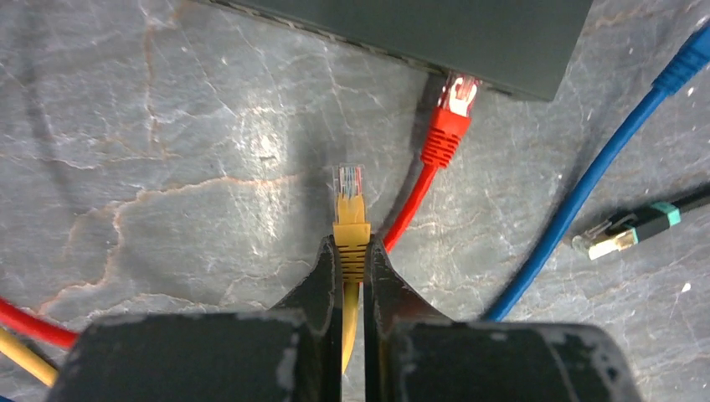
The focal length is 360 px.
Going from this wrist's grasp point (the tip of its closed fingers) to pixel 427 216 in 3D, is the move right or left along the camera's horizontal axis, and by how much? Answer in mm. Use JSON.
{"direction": "right", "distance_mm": 31}

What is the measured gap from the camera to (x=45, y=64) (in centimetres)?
13.4

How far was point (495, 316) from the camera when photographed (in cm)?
17.3

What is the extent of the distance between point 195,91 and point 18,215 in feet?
0.299

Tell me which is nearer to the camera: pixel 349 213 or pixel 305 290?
pixel 305 290

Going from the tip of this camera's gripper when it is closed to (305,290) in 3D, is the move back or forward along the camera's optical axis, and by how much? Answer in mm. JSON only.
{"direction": "back", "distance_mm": 57}

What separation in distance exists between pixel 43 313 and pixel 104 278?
3.4cm

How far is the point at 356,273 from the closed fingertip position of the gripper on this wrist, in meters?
0.045

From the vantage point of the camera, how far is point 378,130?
0.149m

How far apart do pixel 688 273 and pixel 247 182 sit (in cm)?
21.6

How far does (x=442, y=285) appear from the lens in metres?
0.170

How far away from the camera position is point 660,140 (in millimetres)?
158

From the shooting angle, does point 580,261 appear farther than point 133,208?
Yes

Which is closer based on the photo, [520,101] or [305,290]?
[305,290]

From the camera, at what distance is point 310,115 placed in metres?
0.145

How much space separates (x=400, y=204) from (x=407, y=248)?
0.021 m

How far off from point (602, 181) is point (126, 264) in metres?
0.214

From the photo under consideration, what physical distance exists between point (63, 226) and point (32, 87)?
0.182 ft

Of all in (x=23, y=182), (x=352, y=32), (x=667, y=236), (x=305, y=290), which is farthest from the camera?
(x=667, y=236)

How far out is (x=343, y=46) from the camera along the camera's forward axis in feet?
0.457

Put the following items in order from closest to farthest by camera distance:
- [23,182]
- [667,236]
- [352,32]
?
[352,32] → [23,182] → [667,236]

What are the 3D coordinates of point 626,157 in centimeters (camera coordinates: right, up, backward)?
(11.8, 2.0, -16.0)

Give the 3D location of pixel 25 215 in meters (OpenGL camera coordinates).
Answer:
(-0.139, -0.005, -0.148)

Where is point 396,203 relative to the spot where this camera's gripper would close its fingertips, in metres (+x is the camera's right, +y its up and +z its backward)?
(0.017, 0.018, -0.009)

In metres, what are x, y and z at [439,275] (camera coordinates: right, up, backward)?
(0.037, -0.034, -0.169)

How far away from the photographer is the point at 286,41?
0.451 feet

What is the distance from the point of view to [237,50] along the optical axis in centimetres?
13.7
